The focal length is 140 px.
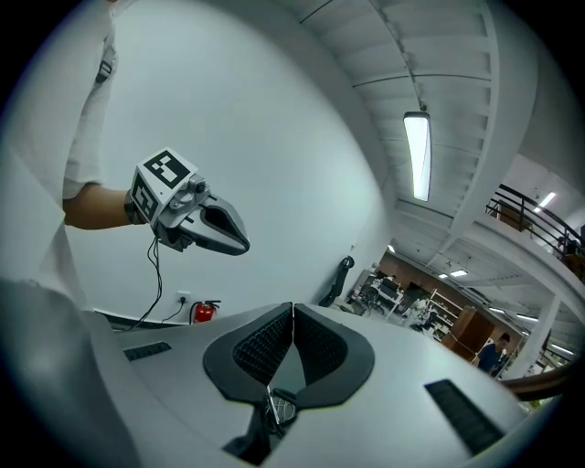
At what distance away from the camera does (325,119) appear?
2.814 feet

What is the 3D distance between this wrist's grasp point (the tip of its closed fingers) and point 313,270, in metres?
1.475

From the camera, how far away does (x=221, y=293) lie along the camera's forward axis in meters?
0.955

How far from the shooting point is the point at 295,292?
149.5cm

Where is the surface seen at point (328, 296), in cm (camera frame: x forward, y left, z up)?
(172.0, -46.3, -82.9)

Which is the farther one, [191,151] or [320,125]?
[320,125]

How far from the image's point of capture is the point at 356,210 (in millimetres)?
1555

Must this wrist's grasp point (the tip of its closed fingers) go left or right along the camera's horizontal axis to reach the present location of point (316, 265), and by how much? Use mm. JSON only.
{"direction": "right", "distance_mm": 263}

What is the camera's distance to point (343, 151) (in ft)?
3.530

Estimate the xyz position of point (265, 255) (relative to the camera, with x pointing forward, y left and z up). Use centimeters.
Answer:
(105.7, 22.0, -16.5)

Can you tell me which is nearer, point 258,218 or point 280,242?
point 258,218

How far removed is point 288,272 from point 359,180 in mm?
1227

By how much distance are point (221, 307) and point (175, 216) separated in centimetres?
114.5

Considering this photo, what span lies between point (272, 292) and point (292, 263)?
1.158 ft

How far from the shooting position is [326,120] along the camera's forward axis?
865mm

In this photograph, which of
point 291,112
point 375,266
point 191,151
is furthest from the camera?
point 375,266

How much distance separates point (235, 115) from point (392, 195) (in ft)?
8.261

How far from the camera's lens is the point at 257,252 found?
1.003 meters

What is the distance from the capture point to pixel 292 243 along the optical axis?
46.05 inches

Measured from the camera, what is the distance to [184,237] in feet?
0.611

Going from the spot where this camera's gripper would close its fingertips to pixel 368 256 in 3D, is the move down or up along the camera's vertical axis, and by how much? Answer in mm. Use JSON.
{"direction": "down", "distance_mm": 367}

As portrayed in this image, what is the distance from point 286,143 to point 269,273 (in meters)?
1.007

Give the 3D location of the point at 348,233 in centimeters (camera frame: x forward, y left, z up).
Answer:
(164.0, -67.9, 1.0)

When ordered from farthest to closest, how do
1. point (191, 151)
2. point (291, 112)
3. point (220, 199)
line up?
point (291, 112) > point (191, 151) > point (220, 199)

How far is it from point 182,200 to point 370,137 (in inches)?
69.05

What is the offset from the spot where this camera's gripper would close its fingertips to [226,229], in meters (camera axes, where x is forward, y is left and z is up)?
(0.120, 0.110, 0.061)

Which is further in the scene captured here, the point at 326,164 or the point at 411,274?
the point at 411,274
